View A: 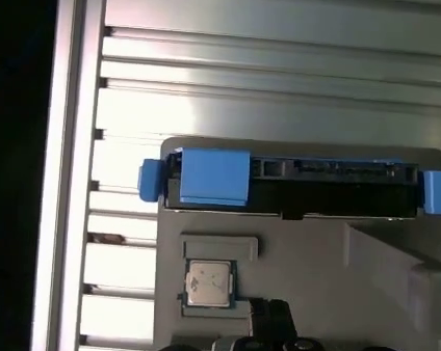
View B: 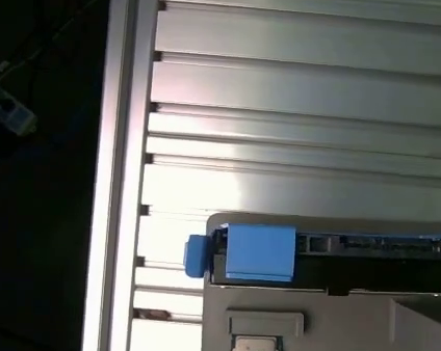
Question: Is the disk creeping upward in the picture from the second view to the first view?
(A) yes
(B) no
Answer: A

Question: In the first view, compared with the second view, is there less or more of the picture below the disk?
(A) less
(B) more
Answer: B

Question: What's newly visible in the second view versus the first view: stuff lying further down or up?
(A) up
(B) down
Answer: A

